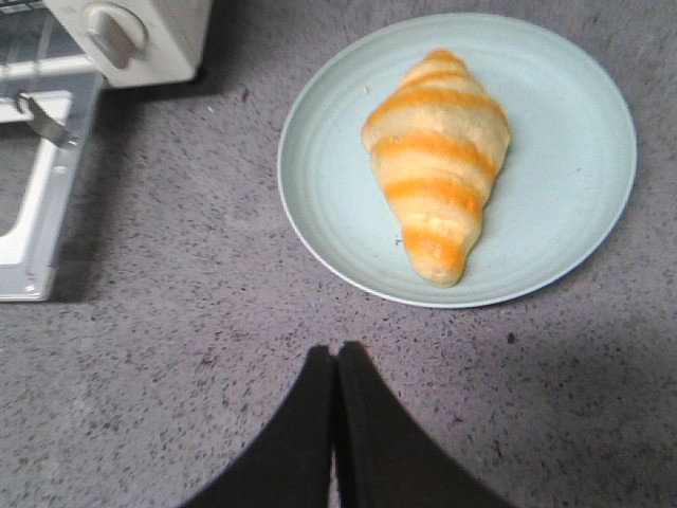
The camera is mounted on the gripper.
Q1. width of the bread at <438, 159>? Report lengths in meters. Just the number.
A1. 0.077

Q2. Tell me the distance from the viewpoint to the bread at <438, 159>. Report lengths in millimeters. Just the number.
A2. 275

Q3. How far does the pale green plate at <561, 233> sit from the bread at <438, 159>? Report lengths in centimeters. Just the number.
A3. 7.9

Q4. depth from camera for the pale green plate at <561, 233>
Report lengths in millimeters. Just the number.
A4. 284

